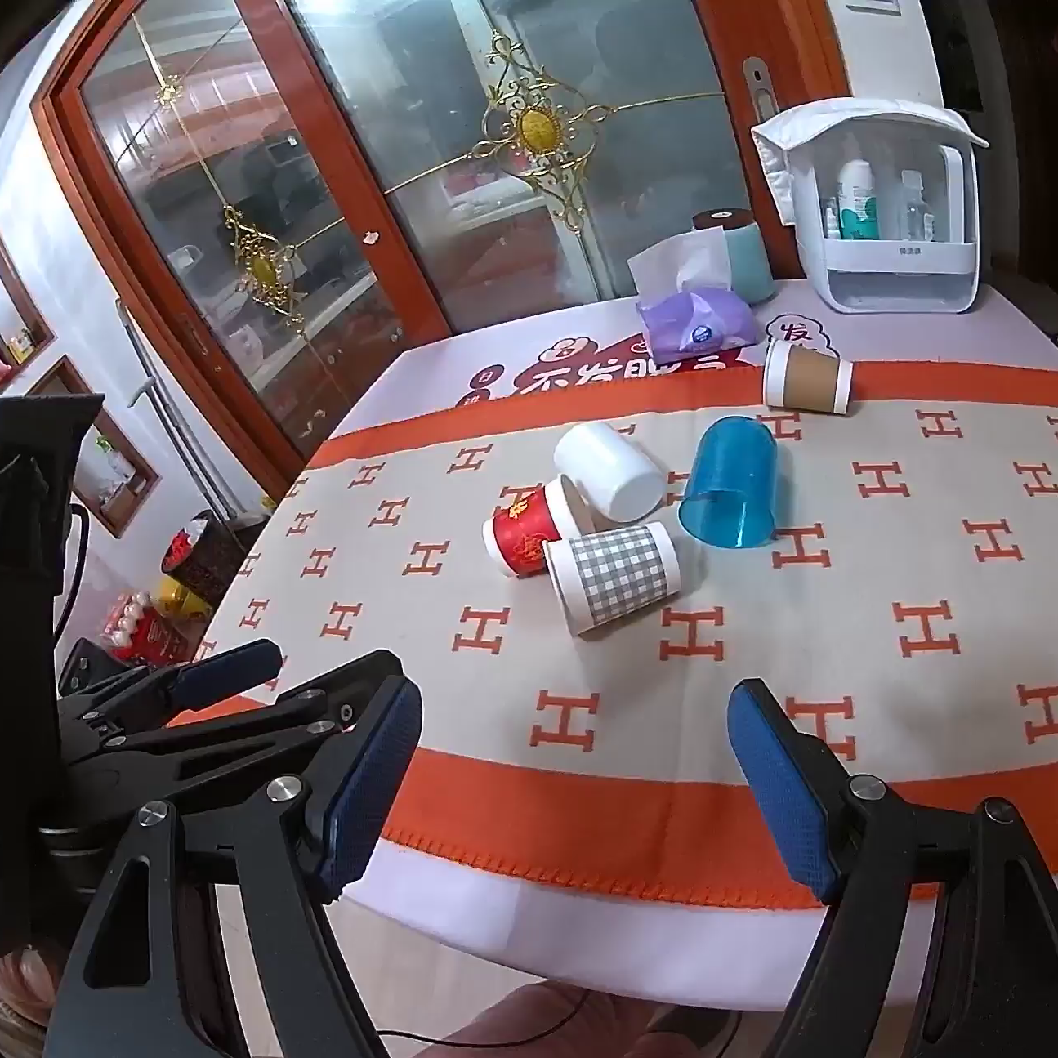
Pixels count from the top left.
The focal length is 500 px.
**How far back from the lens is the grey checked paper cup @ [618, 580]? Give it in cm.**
I'd estimate 34.5 centimetres.

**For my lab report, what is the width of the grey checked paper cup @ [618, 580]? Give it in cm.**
Something like 9.0 centimetres.

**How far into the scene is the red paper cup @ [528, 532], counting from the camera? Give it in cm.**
It's about 40.2 centimetres away.

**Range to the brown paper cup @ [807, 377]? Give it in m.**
Estimated at 0.427 metres.

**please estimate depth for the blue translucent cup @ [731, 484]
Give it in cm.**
The blue translucent cup @ [731, 484] sits about 35.5 centimetres away.

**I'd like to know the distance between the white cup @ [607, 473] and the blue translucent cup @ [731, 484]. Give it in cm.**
They're about 11.0 centimetres apart.

